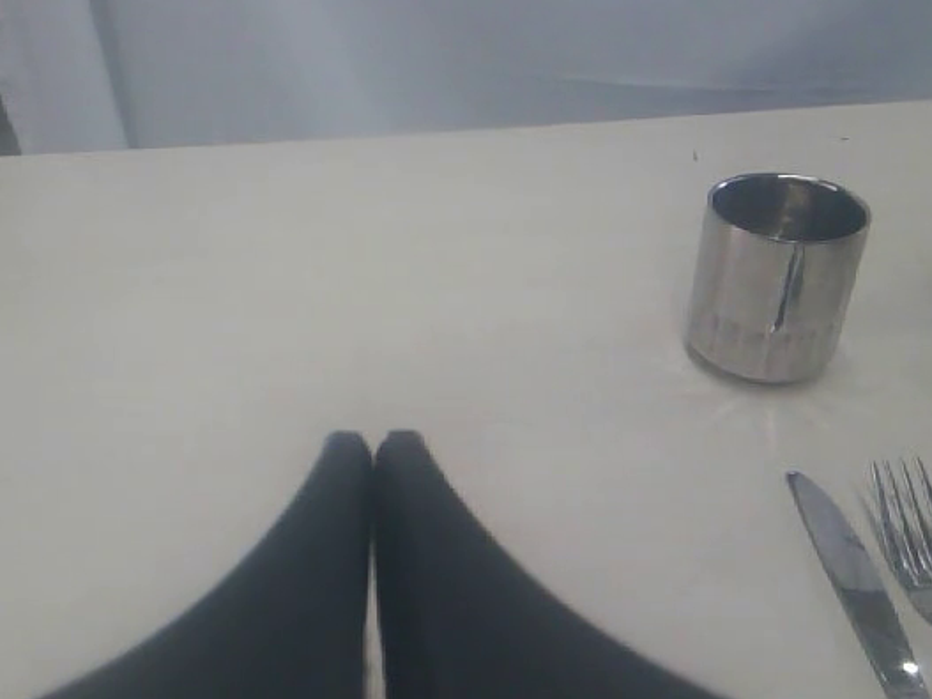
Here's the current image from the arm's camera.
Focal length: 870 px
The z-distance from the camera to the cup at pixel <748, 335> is 39.5 cm.
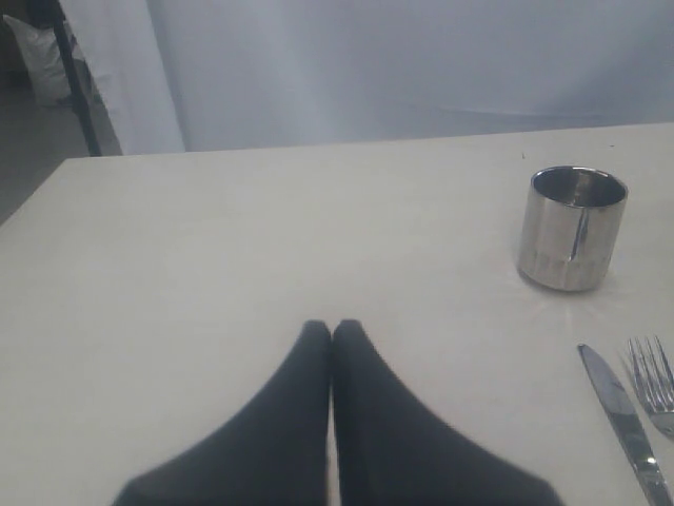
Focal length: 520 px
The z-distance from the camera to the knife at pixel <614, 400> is 32.1 cm.
